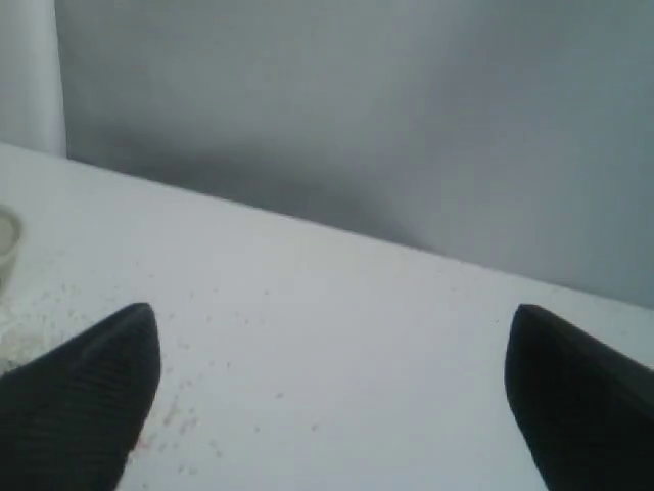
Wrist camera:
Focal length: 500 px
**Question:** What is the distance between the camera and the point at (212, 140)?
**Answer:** It's about 57.7 cm away.

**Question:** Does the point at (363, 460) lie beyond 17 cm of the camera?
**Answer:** Yes

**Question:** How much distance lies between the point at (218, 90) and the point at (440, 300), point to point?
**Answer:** Estimated: 32.0 cm.

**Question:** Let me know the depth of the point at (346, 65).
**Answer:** About 49.0 cm.

